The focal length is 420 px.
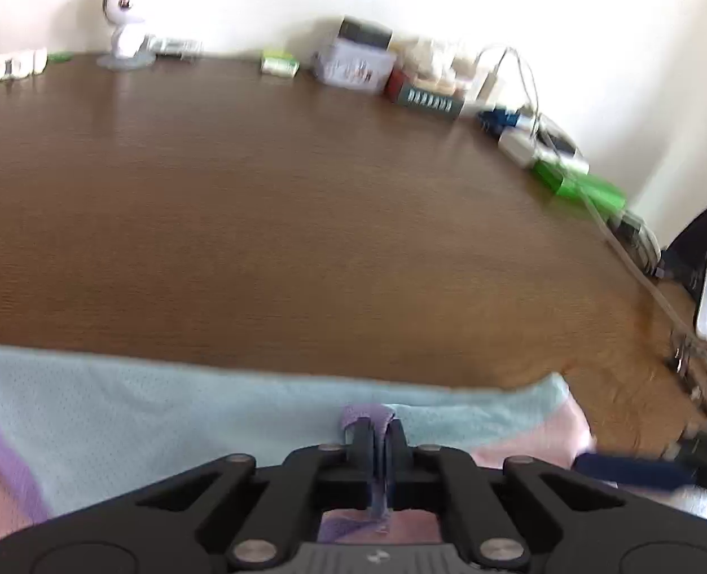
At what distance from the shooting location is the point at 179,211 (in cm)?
25.1

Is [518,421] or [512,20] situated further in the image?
[512,20]

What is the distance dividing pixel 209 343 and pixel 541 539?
0.16 m

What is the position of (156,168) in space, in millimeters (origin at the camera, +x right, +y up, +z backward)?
(-145, 89, -278)

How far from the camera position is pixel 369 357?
8.22 inches

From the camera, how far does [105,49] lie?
0.48 m

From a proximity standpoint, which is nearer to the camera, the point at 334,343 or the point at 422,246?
the point at 334,343

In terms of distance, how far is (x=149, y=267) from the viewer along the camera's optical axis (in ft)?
0.69

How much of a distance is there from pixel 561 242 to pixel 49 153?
1.567ft

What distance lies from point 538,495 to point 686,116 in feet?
3.75

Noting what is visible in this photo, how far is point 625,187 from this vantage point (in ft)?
2.90

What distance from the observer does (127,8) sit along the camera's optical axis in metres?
0.38

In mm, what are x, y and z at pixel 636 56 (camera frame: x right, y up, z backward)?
(567, 500, -632)

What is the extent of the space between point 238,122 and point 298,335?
0.26 m

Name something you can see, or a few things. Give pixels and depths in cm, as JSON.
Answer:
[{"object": "brown wooden table", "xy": [268, 197], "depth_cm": 29.0}, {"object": "green power strip", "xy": [578, 182], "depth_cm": 50.7}]

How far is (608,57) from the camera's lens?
2.088 feet

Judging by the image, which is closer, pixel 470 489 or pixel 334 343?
pixel 470 489

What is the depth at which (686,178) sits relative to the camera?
2.916ft
